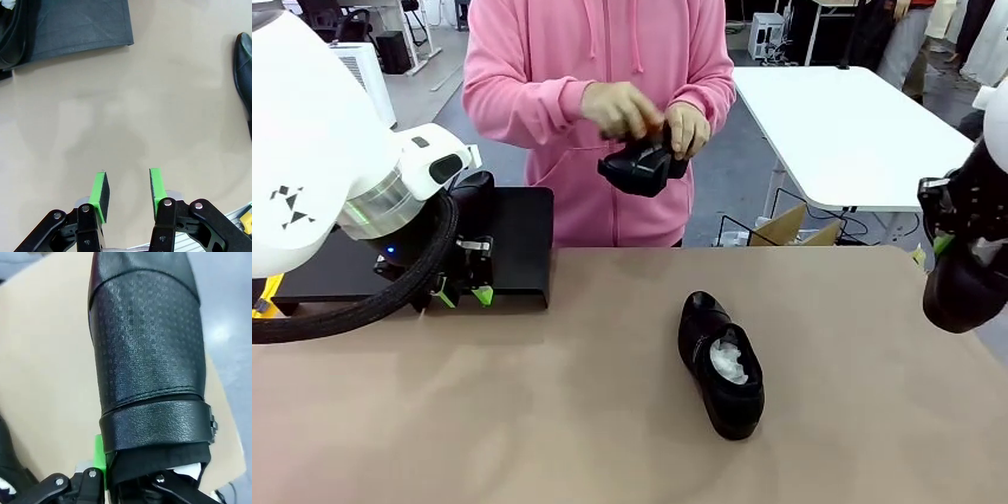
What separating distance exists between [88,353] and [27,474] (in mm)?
263

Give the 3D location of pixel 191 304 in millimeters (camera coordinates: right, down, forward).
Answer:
(39, -44, 121)

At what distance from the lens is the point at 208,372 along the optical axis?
0.396m

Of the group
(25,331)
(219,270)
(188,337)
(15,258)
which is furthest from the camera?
(219,270)

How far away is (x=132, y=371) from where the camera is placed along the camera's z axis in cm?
10.9

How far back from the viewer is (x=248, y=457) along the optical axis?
4.285ft

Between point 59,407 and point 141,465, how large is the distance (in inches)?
12.66

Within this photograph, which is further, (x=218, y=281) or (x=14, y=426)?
(x=218, y=281)

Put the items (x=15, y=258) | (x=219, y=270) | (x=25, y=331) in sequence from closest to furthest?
(x=25, y=331) → (x=15, y=258) → (x=219, y=270)

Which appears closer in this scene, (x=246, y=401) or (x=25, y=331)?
(x=25, y=331)

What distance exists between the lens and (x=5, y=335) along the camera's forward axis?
381 millimetres

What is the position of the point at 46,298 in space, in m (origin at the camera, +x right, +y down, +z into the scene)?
(-0.150, -0.155, 0.380)

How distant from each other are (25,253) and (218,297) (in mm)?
1244

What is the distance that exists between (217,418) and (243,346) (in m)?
1.114

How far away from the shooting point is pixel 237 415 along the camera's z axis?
4.257ft

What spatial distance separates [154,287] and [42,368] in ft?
1.057

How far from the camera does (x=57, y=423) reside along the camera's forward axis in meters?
0.392

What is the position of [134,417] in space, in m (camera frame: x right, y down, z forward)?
(0.004, 0.018, 0.101)

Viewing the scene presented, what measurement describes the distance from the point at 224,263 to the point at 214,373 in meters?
1.296

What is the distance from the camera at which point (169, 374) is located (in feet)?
0.350

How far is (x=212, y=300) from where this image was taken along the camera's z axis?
50.50 inches

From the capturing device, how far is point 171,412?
0.325 feet
